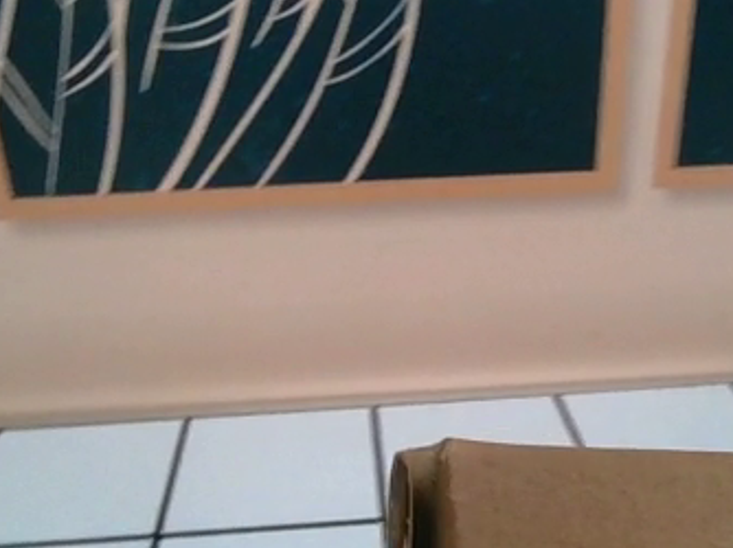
- Tell me the distance between the camera and the point at (x=306, y=172). [cm] A rough figure will do.
- 46 centimeters.
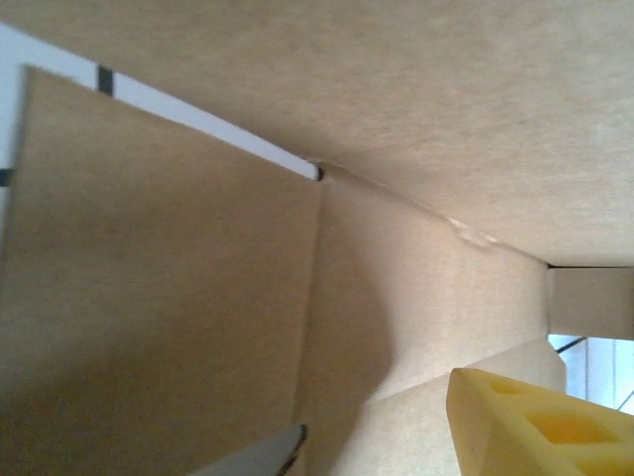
- Tell me the distance between the camera and the point at (x=166, y=407). [cm] A rough figure will do.
- 7 centimeters.
